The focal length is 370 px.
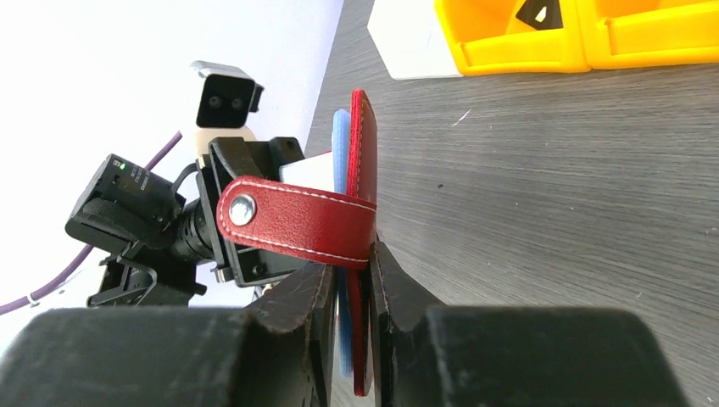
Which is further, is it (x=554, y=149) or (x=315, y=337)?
(x=554, y=149)

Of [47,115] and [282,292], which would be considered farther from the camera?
[47,115]

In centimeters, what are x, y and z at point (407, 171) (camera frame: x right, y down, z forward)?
(5.2, -3.8, 41.9)

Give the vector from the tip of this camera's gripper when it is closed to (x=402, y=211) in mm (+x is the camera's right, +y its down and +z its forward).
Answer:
(49, -9, 263)

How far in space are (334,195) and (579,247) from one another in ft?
0.665

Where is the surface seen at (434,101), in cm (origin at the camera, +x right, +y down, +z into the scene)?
(8.0, -11.3, 40.1)

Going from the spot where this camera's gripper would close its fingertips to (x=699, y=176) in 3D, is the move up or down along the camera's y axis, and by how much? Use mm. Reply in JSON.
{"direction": "up", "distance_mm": 32}

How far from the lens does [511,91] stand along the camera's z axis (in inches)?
12.31

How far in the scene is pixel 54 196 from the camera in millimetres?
620

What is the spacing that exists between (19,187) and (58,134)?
10.6cm

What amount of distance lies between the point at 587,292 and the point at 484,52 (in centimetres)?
19.2

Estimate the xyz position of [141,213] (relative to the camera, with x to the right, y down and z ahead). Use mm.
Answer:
(-170, 7, 281)

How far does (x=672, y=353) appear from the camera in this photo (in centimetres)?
18.8

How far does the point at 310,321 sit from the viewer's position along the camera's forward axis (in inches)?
2.55

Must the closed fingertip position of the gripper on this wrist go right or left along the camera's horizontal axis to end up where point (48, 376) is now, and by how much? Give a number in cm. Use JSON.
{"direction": "left", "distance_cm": 2.3}

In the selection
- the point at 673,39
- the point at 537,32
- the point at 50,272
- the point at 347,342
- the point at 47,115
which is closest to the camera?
the point at 347,342

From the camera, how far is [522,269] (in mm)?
271

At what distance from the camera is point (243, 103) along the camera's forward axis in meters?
0.277

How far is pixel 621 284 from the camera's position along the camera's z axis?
21.3cm

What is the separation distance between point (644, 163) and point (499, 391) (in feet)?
0.809

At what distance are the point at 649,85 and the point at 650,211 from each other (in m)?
0.079

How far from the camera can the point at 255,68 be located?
0.722 m

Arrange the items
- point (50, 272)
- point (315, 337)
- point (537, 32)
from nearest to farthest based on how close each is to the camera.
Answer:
1. point (315, 337)
2. point (537, 32)
3. point (50, 272)

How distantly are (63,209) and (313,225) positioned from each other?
0.725 m

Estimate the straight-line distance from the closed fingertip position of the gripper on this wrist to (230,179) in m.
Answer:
0.127

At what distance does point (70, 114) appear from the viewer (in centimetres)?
60.7

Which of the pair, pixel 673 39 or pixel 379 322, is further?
pixel 673 39
